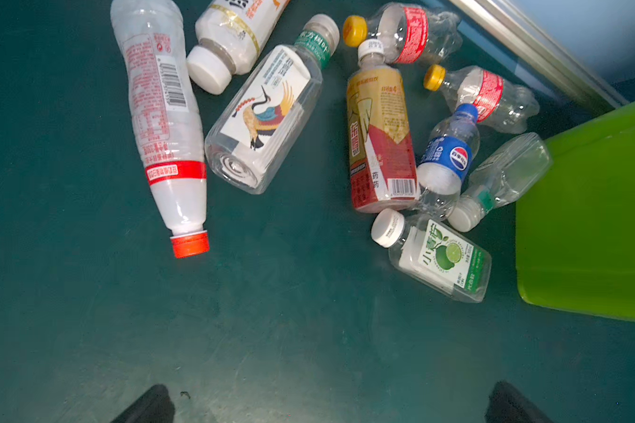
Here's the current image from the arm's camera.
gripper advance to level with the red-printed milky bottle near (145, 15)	23.3 centimetres
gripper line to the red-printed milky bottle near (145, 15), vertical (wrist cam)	up: 10.2 centimetres
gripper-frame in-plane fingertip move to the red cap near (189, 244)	left: 11.9 centimetres and down: 6.4 centimetres
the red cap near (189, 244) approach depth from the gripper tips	17.2 centimetres
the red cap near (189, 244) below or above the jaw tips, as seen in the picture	above
